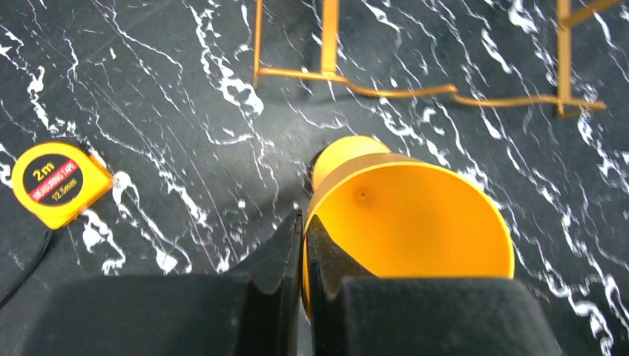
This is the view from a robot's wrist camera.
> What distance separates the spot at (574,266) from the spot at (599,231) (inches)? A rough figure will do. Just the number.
2
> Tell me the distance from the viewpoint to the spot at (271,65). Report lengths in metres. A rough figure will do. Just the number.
0.29
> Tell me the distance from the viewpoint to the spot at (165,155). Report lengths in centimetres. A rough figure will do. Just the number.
27
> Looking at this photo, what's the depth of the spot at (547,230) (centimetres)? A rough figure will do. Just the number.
36
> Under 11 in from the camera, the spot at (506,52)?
nope
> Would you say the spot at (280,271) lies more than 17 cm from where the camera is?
nope
